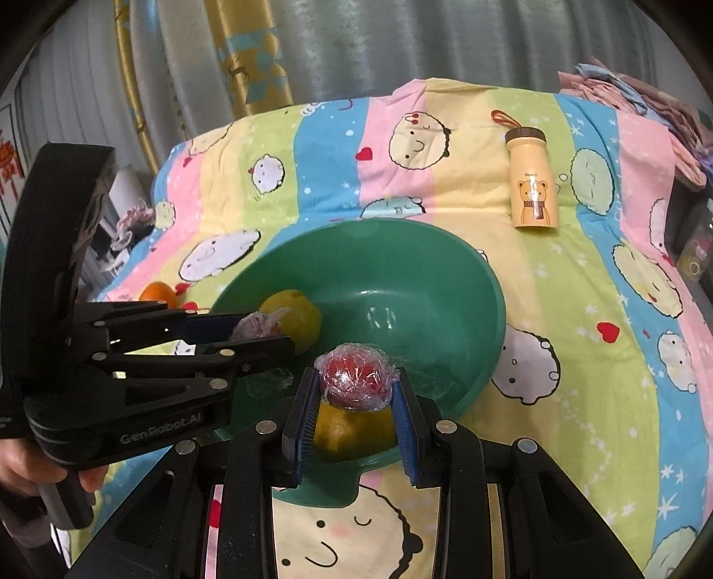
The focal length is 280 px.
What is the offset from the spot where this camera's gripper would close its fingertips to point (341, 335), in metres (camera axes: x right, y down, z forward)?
(-0.013, -0.009, 0.118)

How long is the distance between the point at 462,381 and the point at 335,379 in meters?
0.11

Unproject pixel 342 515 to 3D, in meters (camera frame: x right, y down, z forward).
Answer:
(-0.008, 0.134, 0.136)

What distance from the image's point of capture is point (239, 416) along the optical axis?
0.518 ft

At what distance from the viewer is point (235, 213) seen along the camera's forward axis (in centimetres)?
50.9

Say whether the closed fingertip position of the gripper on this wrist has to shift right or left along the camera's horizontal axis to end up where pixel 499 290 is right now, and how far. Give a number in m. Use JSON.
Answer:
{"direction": "right", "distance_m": 0.082}

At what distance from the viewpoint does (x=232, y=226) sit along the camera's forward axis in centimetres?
51.1

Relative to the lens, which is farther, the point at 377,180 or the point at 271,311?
the point at 377,180

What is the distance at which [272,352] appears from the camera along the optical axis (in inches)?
5.77

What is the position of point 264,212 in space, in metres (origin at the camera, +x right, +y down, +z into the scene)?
(-0.175, -0.180, 0.494)

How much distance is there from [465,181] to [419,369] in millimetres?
304

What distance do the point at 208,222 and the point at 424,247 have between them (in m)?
0.51

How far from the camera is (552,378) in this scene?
0.552ft

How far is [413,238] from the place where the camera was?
22.1cm

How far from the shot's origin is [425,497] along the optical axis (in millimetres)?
136

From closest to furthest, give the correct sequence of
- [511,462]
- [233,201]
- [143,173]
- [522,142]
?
[511,462] < [522,142] < [233,201] < [143,173]

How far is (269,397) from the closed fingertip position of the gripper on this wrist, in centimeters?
9.2

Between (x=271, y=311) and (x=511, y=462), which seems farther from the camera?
(x=271, y=311)

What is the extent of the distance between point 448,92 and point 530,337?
36.7 centimetres

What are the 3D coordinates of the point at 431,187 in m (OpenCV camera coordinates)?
(0.117, -0.178, 0.380)

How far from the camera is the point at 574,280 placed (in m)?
0.23

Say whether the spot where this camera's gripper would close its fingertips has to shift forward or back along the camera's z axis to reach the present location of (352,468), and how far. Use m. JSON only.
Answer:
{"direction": "back", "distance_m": 0.034}

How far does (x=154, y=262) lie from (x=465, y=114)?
657mm

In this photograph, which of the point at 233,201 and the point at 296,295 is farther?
the point at 233,201

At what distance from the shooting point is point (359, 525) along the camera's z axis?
12.9 centimetres

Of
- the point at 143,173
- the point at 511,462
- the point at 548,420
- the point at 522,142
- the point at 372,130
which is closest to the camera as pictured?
the point at 511,462

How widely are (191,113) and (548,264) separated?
1172 mm
